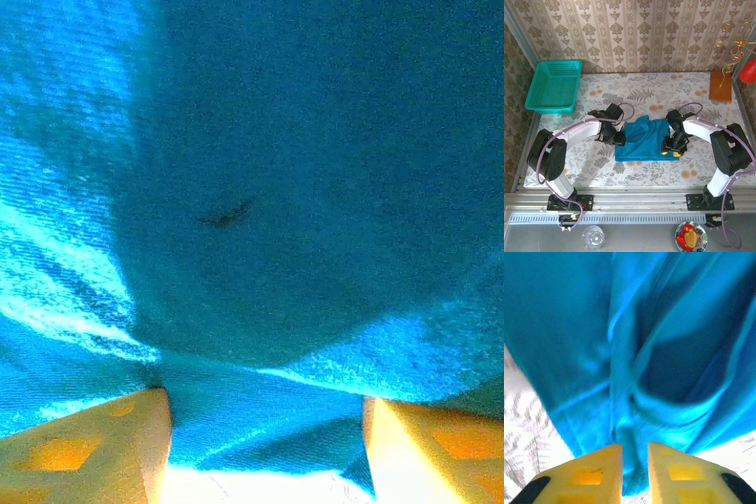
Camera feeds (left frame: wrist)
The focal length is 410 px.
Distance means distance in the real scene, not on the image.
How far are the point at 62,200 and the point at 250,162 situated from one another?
3.0 centimetres

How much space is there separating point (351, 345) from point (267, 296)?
1.8 cm

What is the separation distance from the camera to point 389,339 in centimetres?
7.1

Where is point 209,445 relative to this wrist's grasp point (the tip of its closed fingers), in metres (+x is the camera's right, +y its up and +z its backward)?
(-0.014, -0.012, -0.006)

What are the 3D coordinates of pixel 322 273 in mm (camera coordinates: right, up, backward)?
(12, -4, -69)

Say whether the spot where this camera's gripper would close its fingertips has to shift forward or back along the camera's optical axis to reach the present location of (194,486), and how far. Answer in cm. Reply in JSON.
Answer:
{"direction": "forward", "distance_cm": 6.0}

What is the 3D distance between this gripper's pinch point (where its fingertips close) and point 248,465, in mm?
21

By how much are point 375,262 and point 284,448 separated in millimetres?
59

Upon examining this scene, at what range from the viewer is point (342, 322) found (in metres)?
0.072

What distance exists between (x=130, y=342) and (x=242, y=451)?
1.68 inches

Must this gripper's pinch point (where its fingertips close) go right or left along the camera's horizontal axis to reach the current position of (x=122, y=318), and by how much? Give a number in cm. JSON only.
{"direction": "left", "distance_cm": 2.9}

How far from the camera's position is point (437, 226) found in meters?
0.062

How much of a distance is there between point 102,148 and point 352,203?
0.039 m

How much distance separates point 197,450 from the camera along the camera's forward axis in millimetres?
100

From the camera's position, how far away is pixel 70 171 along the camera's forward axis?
0.064 meters

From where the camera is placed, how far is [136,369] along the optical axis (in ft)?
0.294

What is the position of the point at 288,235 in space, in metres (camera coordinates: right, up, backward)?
(0.006, 0.003, -0.067)

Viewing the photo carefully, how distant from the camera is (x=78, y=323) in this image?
82 millimetres

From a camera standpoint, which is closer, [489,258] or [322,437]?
[489,258]

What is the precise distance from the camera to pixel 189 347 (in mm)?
81

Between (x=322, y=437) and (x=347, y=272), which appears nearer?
(x=347, y=272)

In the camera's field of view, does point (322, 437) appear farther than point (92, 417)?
Yes

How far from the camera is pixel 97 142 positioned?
0.203 feet

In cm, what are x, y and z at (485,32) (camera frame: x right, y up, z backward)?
(2.9, 2.7, -4.9)

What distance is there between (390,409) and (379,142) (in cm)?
5.0
